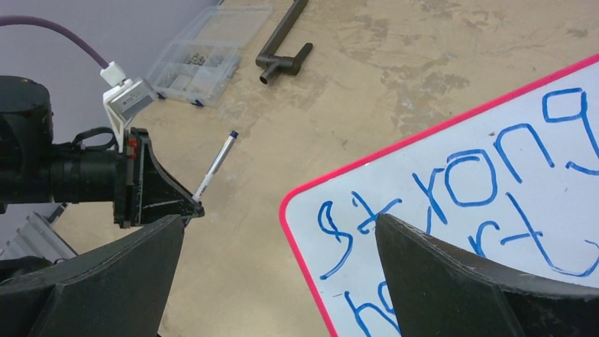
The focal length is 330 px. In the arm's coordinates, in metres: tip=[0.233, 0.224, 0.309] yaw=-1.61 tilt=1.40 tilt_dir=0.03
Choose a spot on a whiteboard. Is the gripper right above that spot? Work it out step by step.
Whiteboard: pixel (487, 180)
Going straight down, the gripper lands at: (355, 298)
Error right in the image ≈ 0.121 m
Error up in the image ≈ 0.074 m
Image right, in the arm's axes = (cos(yaw), sin(yaw)) = (cos(-1.61), sin(-1.61)) = (-0.039, -0.999)
Image up, in the arm's axes = (-sin(yaw), cos(yaw)) = (0.999, -0.039)
Move = error right × image right + error up × image up = 0.121 × (-0.039, -0.999) + 0.074 × (0.999, -0.039) = (0.069, -0.124) m
New position = tip + move = (0.233, 0.224) + (0.069, -0.124) = (0.302, 0.100) m
Length of the move = √(0.069² + (-0.124)²) = 0.142 m
Lined up (within 0.02 m)? 0.142 ≥ 0.02, so no
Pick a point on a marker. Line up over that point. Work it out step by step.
Marker: pixel (197, 199)
Going straight down, the gripper lands at: (355, 298)
Error right in the image ≈ -0.177 m
Error up in the image ≈ 0.129 m
Image right, in the arm's axes = (cos(yaw), sin(yaw)) = (cos(-1.61), sin(-1.61)) = (-0.039, -0.999)
Image up, in the arm's axes = (-sin(yaw), cos(yaw)) = (0.999, -0.039)
Move = error right × image right + error up × image up = -0.177 × (-0.039, -0.999) + 0.129 × (0.999, -0.039) = (0.136, 0.172) m
New position = tip + move = (0.233, 0.224) + (0.136, 0.172) = (0.369, 0.396) m
Length of the move = √(0.136² + 0.172²) = 0.219 m
Lined up already (within 0.02 m)? 0.219 ≥ 0.02, so no
